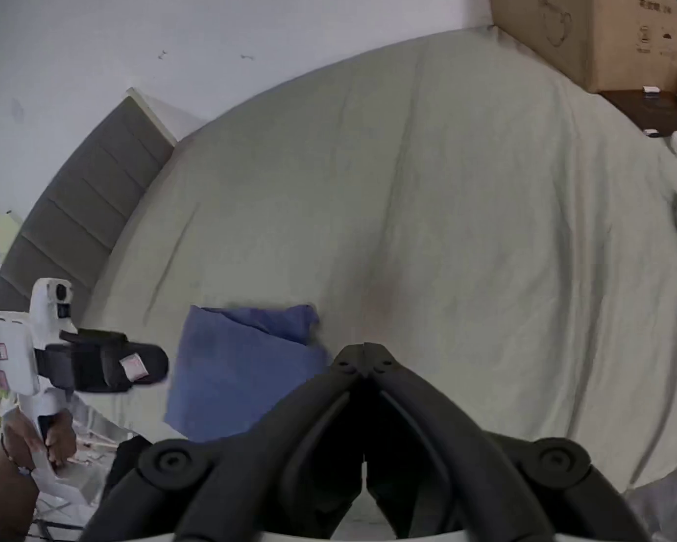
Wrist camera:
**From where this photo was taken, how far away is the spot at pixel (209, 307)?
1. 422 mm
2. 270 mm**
1

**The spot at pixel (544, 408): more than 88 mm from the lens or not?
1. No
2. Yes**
2

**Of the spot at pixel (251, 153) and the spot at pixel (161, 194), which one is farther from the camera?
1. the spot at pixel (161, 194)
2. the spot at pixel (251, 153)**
1

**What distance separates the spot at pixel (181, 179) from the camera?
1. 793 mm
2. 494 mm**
1

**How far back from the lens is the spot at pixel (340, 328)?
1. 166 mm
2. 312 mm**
2

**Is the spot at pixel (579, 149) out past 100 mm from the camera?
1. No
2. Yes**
2

